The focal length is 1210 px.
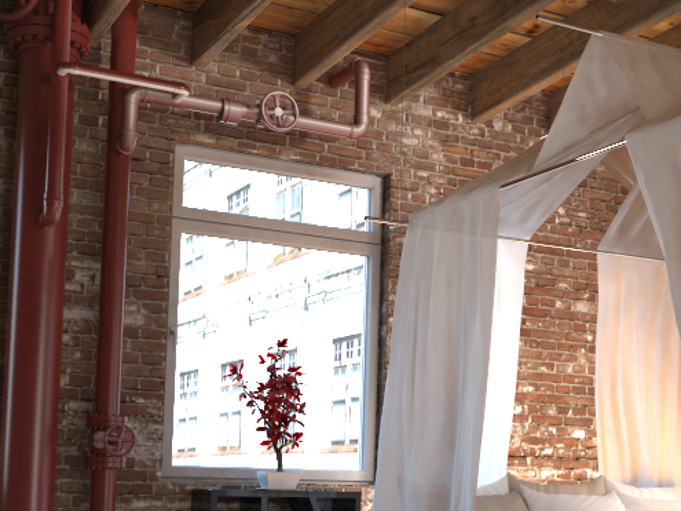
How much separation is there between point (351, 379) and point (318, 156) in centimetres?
127

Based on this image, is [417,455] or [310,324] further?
[310,324]

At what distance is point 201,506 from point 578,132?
2691 mm

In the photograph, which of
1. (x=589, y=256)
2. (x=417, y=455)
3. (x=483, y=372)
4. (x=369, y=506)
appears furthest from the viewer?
(x=589, y=256)

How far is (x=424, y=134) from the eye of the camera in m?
7.29

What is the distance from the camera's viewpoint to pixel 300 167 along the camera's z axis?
6.98 metres

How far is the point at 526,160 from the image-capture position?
533cm

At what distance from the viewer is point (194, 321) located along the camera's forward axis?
6582mm

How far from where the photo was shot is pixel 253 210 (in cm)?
683

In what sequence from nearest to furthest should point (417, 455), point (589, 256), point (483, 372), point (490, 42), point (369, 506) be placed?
point (483, 372)
point (417, 455)
point (490, 42)
point (369, 506)
point (589, 256)

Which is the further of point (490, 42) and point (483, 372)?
point (490, 42)

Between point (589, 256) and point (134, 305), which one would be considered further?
point (589, 256)

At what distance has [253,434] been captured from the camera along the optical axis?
6.62m

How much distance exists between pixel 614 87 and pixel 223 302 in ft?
8.54

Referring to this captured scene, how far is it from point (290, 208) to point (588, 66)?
2.49m

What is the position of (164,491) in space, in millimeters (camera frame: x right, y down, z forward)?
(-905, 1215, 6260)

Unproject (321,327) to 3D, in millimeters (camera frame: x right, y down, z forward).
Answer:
(-107, 408, 6901)

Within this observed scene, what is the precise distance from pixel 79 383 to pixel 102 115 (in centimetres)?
138

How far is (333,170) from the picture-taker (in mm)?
7070

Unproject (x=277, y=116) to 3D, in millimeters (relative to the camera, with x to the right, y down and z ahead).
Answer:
(-322, -703, 6383)

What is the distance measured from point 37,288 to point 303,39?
6.83 feet

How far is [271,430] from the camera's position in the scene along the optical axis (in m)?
6.32

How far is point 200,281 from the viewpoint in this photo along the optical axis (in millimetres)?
6632
